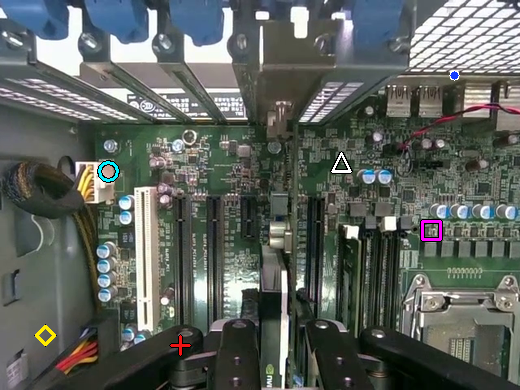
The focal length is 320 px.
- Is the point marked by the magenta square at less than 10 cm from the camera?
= No.
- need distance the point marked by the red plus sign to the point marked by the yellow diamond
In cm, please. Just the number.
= 11.6
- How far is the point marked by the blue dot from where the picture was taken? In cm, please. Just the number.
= 15.3
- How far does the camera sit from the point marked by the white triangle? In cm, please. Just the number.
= 19.4
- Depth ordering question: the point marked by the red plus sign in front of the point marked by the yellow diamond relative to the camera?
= Yes.
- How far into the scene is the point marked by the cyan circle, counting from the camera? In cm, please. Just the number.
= 18.7
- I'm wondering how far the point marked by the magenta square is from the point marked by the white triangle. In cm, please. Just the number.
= 7.0
